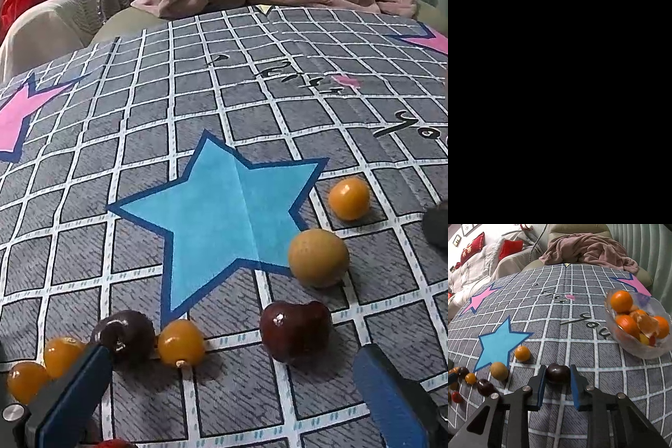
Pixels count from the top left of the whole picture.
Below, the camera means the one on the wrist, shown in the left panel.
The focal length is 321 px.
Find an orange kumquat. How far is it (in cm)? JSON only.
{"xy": [349, 198], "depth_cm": 15.3}
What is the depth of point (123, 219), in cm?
18.0
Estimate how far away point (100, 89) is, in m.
0.282
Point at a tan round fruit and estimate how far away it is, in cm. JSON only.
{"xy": [317, 257], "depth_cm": 13.1}
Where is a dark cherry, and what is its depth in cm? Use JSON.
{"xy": [296, 329], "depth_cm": 11.6}
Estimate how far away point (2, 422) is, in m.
0.062
